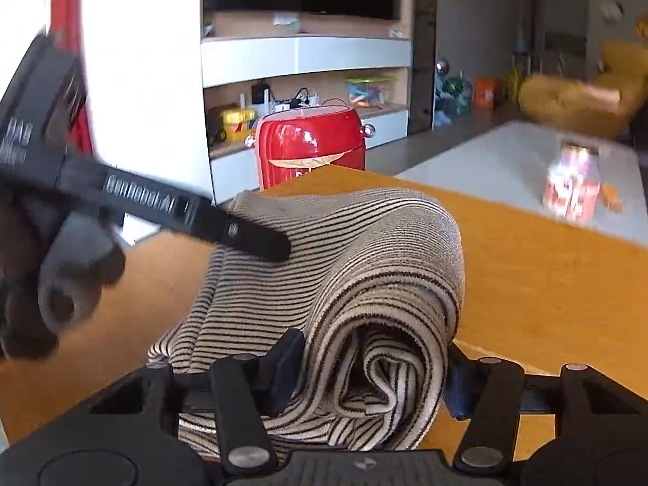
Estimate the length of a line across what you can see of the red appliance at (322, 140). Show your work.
Real size ≈ 27.5 cm
Edges: (256, 153), (374, 130)
Apparent size = √((374 − 256)² + (153 − 130)²) = 120 px
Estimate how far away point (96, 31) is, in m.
1.131
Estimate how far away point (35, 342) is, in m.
0.160
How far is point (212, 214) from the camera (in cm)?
17.2
